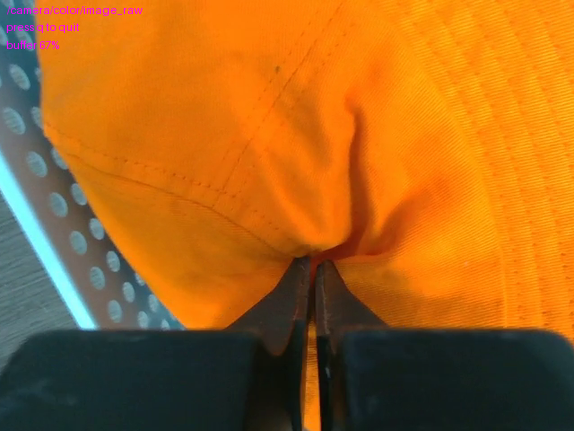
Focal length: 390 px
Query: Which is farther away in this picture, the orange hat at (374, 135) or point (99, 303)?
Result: point (99, 303)
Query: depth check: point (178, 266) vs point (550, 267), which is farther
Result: point (178, 266)
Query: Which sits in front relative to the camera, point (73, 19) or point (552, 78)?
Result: point (552, 78)
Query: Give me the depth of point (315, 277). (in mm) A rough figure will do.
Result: 124
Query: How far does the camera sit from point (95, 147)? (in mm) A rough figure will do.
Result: 119
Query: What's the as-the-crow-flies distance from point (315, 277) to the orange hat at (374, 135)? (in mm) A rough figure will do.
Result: 48
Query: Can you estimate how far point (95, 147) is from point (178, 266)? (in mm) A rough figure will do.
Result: 45
